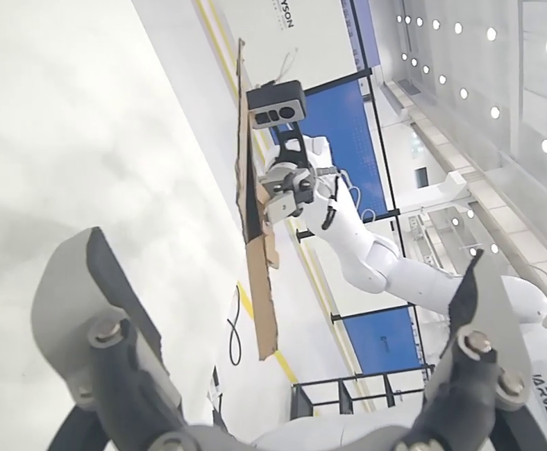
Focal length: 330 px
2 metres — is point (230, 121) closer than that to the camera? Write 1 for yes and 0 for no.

0

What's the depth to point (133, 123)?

0.54 metres

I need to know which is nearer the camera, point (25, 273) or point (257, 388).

point (25, 273)

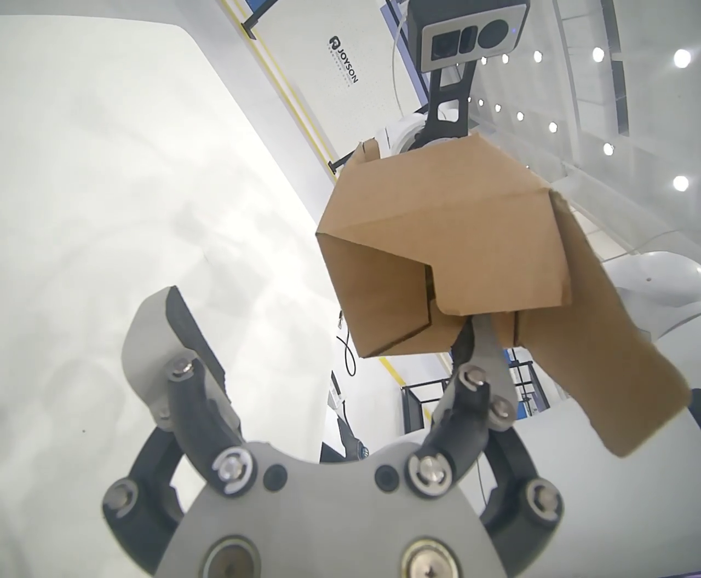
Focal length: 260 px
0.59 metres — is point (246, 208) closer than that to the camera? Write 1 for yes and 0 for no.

1

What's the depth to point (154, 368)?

0.08 metres

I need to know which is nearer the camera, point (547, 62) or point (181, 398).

point (181, 398)

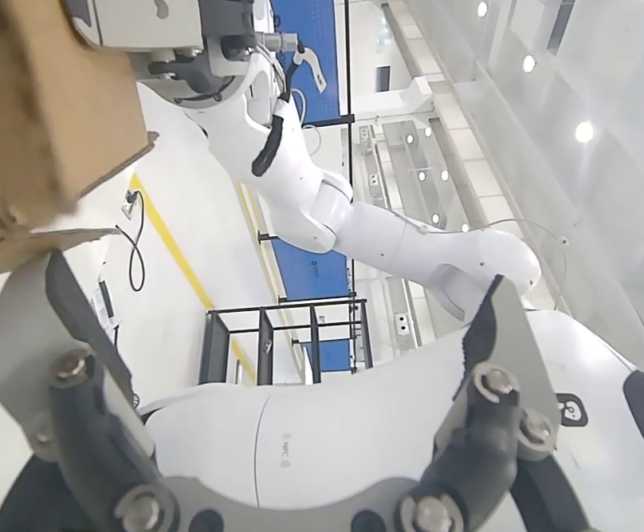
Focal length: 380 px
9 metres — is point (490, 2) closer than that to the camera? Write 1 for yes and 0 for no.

1

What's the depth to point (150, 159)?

1.92 metres

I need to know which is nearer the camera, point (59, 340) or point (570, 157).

point (59, 340)

